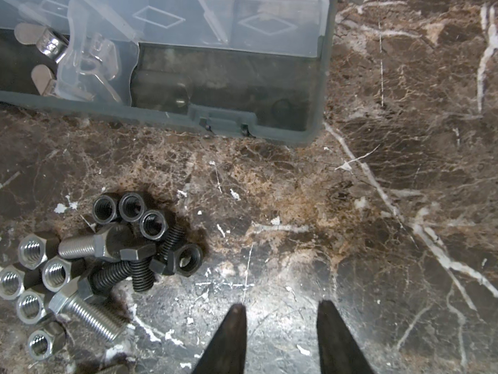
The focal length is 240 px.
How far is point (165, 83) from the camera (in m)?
0.192
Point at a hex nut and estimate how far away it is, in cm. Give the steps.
Pixel: (37, 248)
Opposite edges: (29, 234), (45, 261)
Apparent size = sqrt((45 - 29)^2 + (261 - 234)^2) = 31 px
Physical size: about 2.4 cm
Distance from the camera = focal length * physical size / apparent size = 240 * 2.4 / 31 = 18.6 cm
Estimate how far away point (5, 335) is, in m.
0.198
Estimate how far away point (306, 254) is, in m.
0.174
